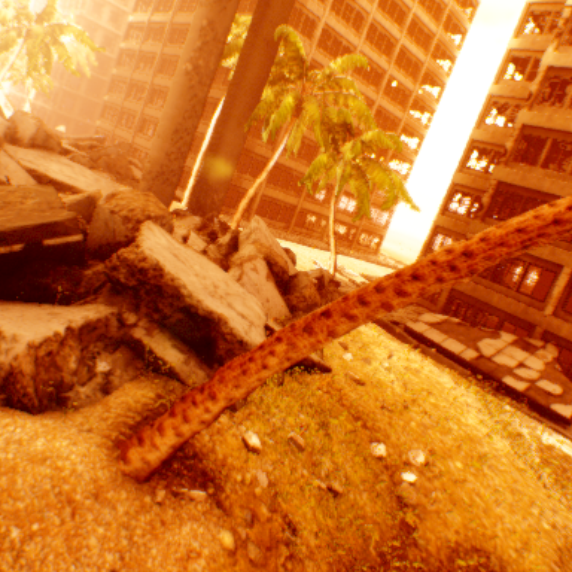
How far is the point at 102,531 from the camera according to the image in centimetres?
501

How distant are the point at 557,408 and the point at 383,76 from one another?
36665 mm

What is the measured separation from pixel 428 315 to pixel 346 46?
2845 cm

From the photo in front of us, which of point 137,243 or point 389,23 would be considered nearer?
point 137,243

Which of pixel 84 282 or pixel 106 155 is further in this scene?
pixel 106 155

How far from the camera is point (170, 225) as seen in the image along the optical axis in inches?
420

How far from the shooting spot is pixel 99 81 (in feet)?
205

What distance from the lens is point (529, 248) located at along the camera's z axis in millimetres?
3852

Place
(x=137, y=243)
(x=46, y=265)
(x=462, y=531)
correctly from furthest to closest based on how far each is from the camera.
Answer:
(x=462, y=531) > (x=46, y=265) > (x=137, y=243)

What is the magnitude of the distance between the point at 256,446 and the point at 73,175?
17694mm

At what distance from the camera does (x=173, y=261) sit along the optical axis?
7973mm

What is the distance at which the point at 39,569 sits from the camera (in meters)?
4.47

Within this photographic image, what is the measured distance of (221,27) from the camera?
20.6m

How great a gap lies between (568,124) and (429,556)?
21.3 metres

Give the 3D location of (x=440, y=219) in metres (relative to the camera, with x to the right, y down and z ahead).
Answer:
(10.34, -4.52, 31.56)

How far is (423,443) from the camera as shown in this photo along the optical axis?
10.7 metres

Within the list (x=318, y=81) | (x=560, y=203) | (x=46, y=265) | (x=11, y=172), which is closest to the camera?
(x=560, y=203)

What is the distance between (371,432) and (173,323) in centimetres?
474

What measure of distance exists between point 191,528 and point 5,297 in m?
4.85

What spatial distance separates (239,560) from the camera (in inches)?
230

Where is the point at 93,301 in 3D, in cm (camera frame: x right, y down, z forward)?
(-317, 23, 791)

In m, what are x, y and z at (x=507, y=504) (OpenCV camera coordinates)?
(4.78, 4.67, 10.60)
